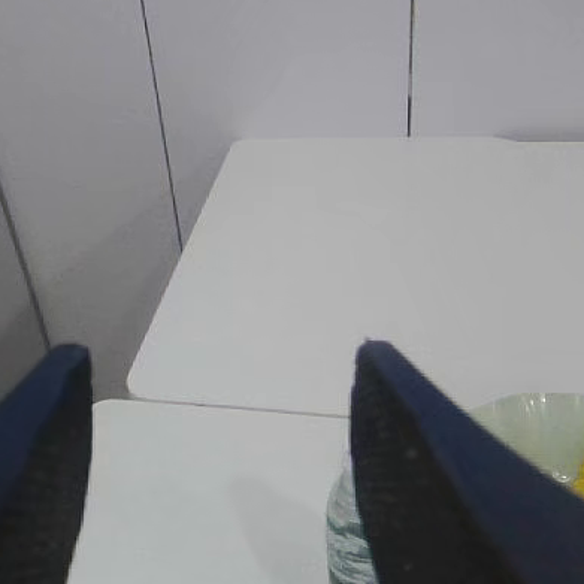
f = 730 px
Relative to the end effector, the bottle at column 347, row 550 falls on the right.
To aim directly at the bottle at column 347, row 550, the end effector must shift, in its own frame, down.
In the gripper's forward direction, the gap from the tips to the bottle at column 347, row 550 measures 233 millimetres.
